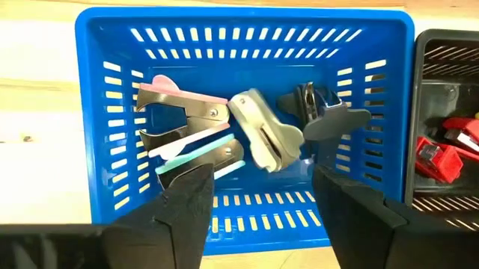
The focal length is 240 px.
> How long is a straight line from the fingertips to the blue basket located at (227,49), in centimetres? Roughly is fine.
8cm.
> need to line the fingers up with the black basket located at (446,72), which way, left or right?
Right.
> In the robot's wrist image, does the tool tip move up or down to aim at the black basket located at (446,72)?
Up.
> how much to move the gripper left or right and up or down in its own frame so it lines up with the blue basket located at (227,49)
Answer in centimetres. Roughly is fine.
2cm left and 6cm up.
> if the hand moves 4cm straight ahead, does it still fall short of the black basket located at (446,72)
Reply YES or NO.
YES.
